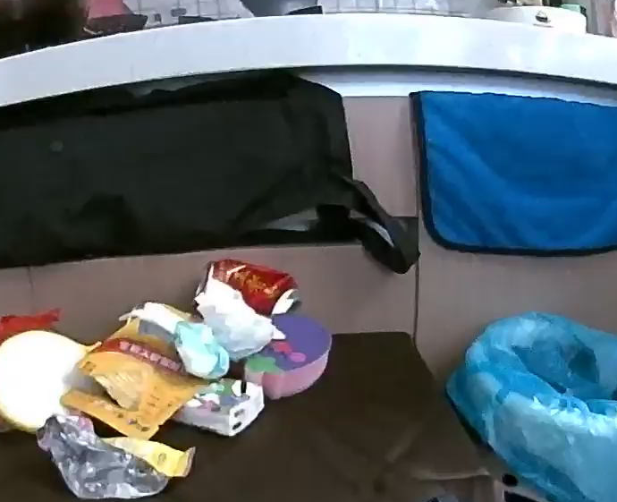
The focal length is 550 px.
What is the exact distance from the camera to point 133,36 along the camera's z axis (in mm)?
502

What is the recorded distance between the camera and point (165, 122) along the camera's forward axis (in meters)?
0.544

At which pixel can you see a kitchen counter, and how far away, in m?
(180, 58), 0.512 m

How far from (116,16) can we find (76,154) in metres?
0.649

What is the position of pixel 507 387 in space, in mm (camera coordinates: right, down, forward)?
(182, 112, 460)

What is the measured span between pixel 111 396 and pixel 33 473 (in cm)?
9.3

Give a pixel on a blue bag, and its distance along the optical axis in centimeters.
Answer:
[569,412], 41.4 centimeters

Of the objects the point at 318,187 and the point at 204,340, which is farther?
the point at 318,187

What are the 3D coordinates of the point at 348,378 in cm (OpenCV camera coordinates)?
(3.9, 11.7, 50.9)

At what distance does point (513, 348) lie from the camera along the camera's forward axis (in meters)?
0.552

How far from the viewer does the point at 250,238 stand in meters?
0.593

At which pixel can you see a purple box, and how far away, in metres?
(291, 353), 0.485 metres

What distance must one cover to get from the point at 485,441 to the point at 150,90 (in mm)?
470

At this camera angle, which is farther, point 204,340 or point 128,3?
point 128,3

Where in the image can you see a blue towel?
[546,170]

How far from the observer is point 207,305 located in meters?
0.491

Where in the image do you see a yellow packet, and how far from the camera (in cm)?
(131,389), 41.9 cm

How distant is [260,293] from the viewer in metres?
0.550

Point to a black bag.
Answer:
[81, 179]

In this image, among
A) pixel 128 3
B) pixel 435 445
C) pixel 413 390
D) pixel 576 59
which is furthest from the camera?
pixel 128 3

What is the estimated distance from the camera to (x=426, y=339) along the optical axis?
62.2cm

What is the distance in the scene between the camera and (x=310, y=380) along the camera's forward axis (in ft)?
1.592

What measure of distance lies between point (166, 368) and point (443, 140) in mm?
357
